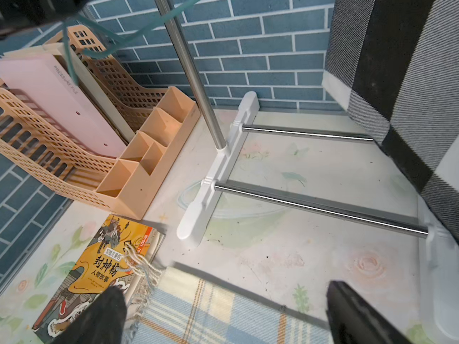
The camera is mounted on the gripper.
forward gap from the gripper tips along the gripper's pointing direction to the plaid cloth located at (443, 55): 17.7 cm.
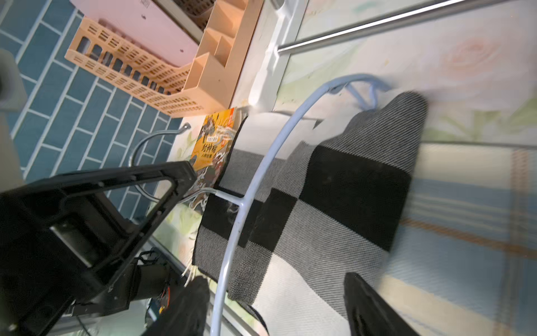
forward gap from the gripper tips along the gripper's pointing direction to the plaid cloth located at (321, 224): 10.9 cm.
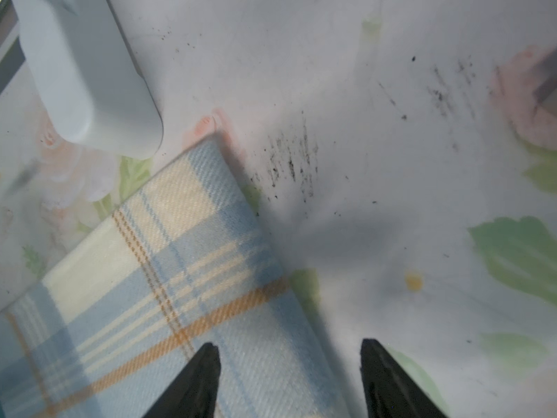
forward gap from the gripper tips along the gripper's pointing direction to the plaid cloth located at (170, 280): 4.5 cm.
